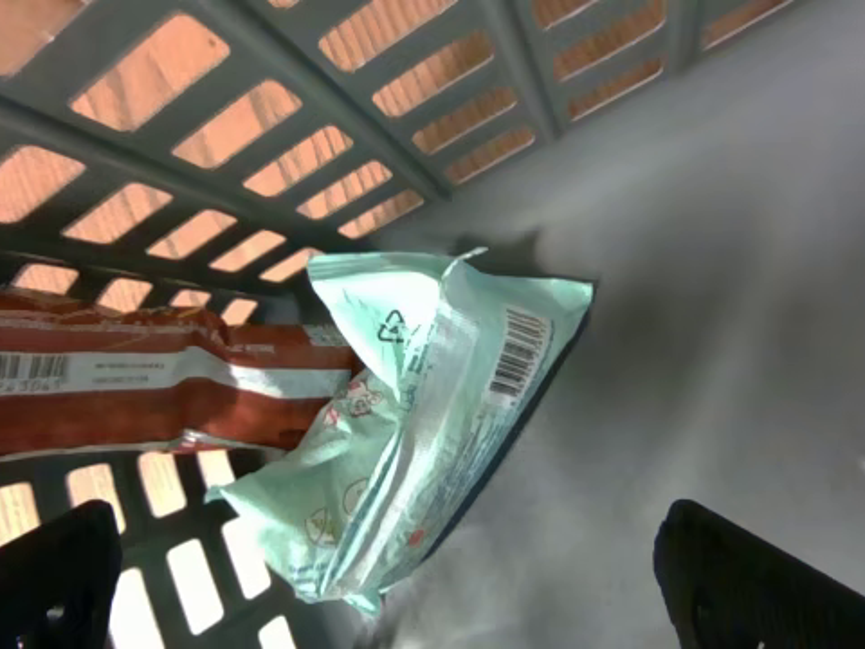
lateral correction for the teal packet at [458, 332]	right
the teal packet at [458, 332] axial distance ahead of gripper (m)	0.065
